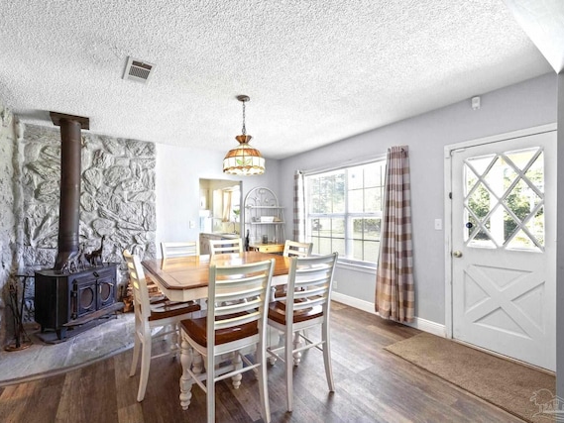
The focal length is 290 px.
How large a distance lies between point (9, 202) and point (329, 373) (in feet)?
11.3

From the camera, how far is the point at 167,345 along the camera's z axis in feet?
8.64

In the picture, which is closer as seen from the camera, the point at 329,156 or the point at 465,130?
the point at 465,130

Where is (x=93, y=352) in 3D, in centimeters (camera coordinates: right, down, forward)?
(-170, 127, 250)

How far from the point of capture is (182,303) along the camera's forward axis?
7.60 feet

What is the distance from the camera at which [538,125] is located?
2359 mm

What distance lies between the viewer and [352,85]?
245cm

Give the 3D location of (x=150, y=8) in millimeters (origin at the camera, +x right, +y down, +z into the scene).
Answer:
(-700, -1076, 1487)

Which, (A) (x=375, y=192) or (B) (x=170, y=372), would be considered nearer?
(B) (x=170, y=372)

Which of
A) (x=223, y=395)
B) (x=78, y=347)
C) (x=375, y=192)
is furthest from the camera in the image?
(x=375, y=192)

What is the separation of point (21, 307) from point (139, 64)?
262 cm

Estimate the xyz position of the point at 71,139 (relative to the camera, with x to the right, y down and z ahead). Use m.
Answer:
(-2.29, -0.79, 3.01)

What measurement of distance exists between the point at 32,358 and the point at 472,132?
14.5ft

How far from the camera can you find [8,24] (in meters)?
1.56

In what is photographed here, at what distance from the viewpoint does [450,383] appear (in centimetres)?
214

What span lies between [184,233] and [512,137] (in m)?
4.00

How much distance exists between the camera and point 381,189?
3708mm

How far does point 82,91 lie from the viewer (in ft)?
7.96

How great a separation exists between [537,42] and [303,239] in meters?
3.95

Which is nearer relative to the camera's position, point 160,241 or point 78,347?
point 78,347

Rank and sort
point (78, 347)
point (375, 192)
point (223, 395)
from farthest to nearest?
point (375, 192) > point (78, 347) > point (223, 395)

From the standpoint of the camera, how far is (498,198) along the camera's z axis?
2.60m

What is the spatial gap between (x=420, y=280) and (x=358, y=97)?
2.01 m
